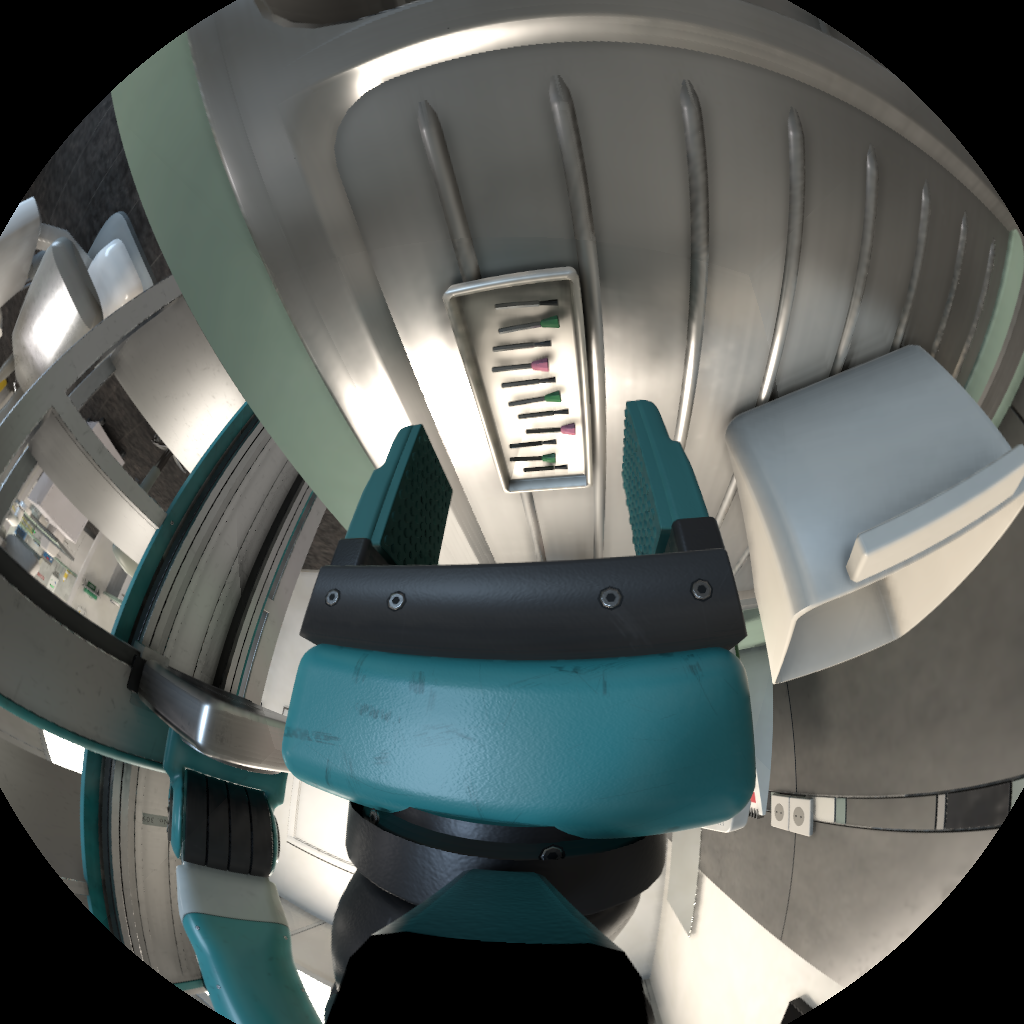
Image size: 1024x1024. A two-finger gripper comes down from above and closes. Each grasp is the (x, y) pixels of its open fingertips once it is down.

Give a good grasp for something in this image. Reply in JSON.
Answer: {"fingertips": [[457, 402], [611, 385]]}

